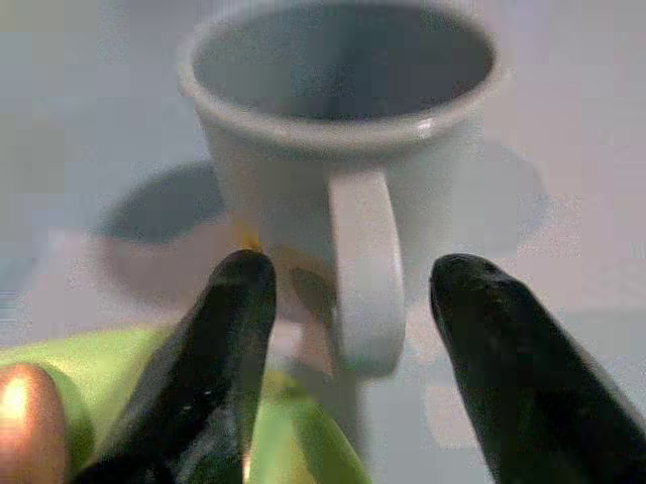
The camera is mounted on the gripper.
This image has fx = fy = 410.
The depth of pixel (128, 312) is 142mm.
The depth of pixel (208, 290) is 82mm.
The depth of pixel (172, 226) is 167mm.
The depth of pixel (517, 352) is 64mm.
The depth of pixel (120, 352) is 123mm.
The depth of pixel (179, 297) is 145mm.
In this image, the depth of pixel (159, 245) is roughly 161mm.
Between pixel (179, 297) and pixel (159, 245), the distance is 28mm.
